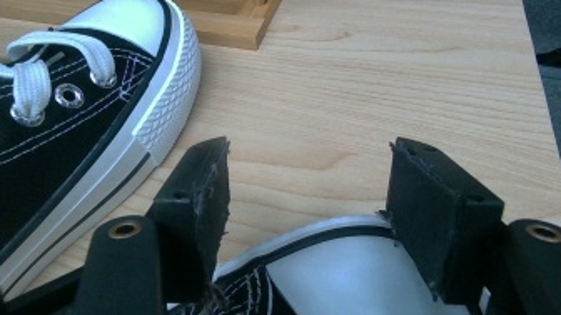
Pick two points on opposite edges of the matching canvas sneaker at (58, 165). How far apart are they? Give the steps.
Physical size: about 8.3 cm
Endpoints: (8, 48), (86, 229)
Apparent size = sqrt((86 - 8)^2 + (229 - 48)^2) = 197 px
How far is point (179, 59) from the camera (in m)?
0.168
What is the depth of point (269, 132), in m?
0.182
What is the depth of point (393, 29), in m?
0.233
